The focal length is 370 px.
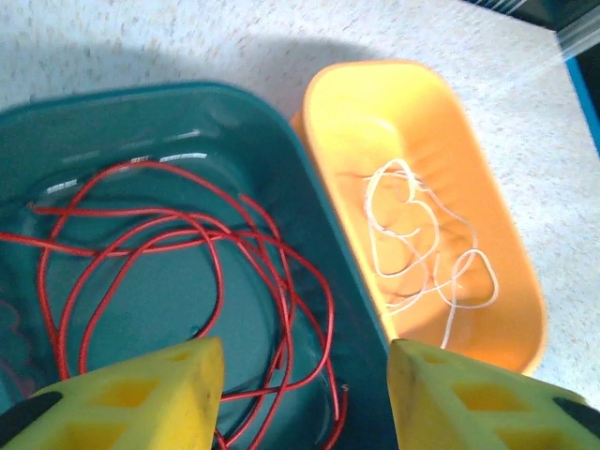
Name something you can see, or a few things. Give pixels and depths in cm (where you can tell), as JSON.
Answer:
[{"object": "teal tray", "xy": [347, 281], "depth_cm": 20.9}, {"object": "orange tray", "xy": [487, 216], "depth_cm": 30.0}, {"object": "red cable", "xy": [281, 281]}, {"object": "whitish cable", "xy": [412, 234]}]

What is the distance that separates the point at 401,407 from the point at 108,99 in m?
0.169

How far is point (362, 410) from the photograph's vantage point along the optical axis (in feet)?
0.737

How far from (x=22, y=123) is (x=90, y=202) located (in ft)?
0.210

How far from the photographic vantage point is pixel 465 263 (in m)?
0.320

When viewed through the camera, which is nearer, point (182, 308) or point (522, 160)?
point (182, 308)

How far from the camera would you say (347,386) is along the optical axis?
235 mm

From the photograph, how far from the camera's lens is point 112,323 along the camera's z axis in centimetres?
19.7

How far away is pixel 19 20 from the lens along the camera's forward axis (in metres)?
0.216

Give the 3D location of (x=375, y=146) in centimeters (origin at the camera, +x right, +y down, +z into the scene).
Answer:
(6.7, -6.9, 32.2)

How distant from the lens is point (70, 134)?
171 millimetres

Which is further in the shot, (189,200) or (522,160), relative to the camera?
(522,160)

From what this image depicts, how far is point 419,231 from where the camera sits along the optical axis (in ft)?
1.048

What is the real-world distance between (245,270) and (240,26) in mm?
197

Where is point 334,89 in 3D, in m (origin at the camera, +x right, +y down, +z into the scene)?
(0.024, -0.095, 0.256)

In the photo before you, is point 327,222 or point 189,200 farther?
point 189,200

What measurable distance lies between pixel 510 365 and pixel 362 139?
210 mm

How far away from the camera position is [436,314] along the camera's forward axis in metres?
0.308
